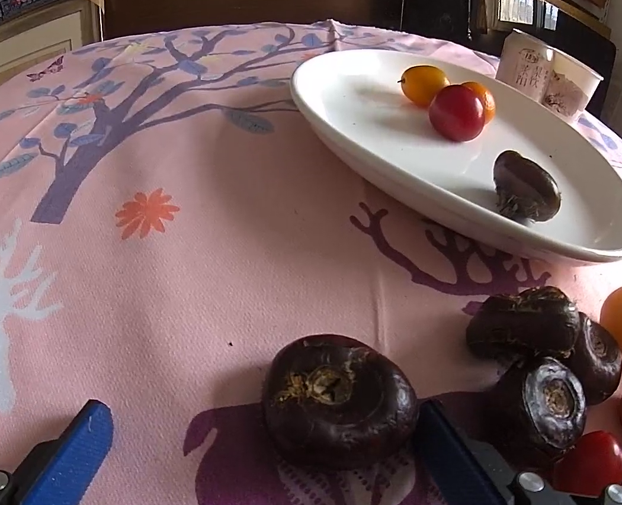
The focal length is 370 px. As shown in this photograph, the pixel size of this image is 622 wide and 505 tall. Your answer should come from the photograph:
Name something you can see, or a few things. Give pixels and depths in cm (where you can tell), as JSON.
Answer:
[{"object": "large water chestnut", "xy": [339, 406]}, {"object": "deer-patterned cloth", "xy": [161, 293], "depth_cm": 13.3}, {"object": "white oval plate", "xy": [326, 111]}]

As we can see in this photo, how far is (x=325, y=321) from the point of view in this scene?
133 mm

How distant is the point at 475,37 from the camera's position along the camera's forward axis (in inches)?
79.56

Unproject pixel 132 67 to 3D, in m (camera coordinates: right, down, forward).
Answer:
(-0.179, -0.206, 0.320)

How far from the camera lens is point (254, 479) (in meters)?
0.091

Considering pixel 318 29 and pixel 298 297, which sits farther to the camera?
pixel 318 29

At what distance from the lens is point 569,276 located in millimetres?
169

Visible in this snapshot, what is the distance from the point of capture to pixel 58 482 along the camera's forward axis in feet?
0.192

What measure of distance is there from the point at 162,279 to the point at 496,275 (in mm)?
151

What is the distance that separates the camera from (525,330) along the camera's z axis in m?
0.103

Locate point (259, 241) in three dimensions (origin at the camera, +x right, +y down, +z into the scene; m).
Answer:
(-0.022, -0.005, 0.156)

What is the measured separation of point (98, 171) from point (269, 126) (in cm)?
11.2

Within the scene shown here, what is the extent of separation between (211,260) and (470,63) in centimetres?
49.9

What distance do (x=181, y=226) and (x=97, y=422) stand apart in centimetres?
9.5

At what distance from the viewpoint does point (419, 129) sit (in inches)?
9.45

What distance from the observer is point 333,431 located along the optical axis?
0.284 feet

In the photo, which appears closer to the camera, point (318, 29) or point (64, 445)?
point (64, 445)
